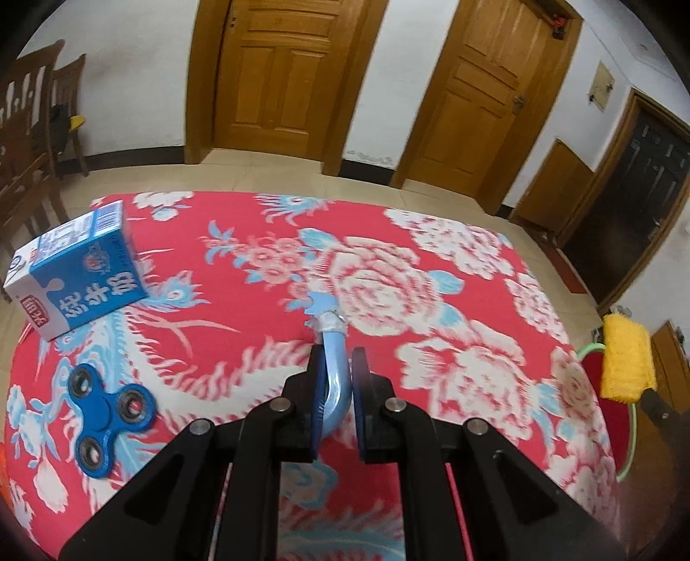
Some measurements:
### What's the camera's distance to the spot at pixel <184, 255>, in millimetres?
190 millimetres, roughly.

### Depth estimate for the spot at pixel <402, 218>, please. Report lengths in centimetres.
Its depth is about 30.0 centimetres.

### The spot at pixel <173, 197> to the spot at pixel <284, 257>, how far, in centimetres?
Roughly 15.7 centimetres in a straight line.

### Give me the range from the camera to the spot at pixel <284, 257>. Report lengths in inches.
That's 8.4 inches.

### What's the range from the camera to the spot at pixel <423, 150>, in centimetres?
The spot at pixel <423, 150> sits about 166.2 centimetres away.

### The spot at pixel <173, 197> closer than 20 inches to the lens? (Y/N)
Y

